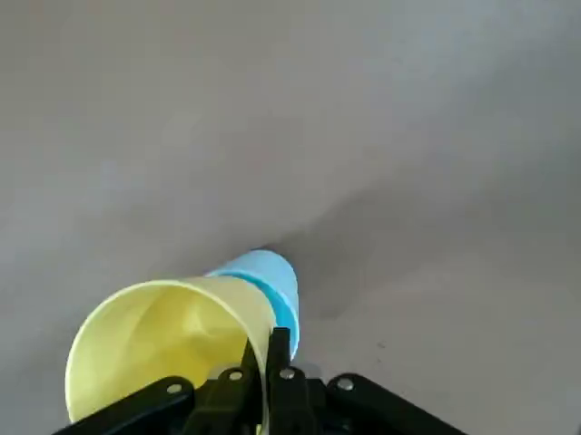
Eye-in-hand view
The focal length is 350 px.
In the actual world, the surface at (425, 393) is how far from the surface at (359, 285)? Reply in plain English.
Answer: Estimated: 11.1 centimeters.
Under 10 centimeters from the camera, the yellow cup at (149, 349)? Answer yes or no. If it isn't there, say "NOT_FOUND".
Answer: No.
